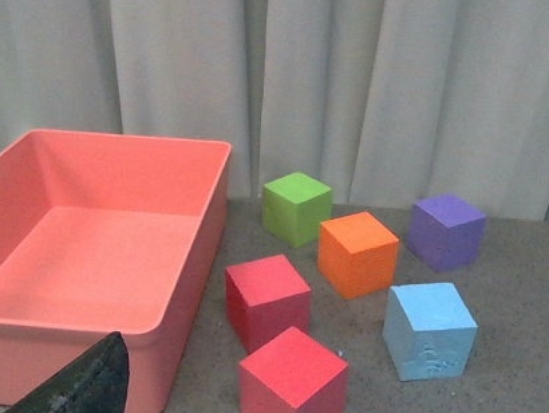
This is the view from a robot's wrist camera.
nearest pick (the spot at pixel x=269, y=196, the spot at pixel x=165, y=380)	The spot at pixel x=165, y=380
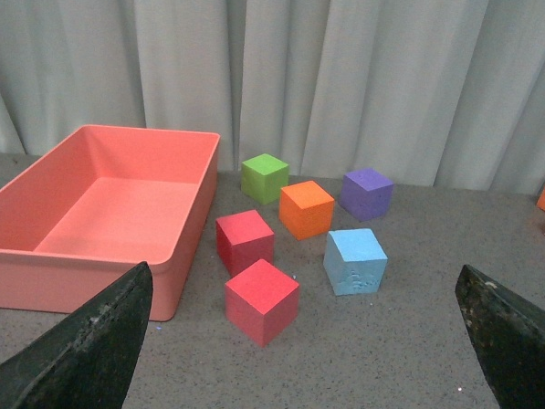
nearest pick (the spot at pixel x=89, y=42, the spot at pixel x=393, y=356)	The spot at pixel x=393, y=356
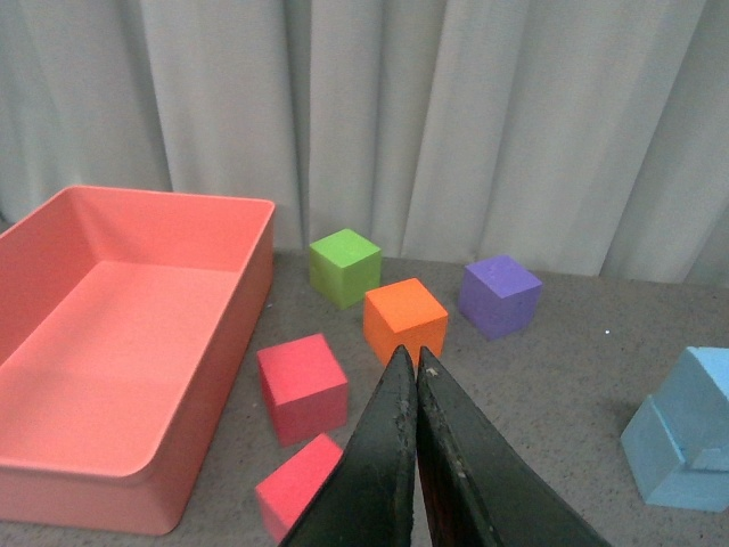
nearest pick (the spot at pixel x=478, y=419, the spot at pixel x=540, y=79)	The spot at pixel x=478, y=419
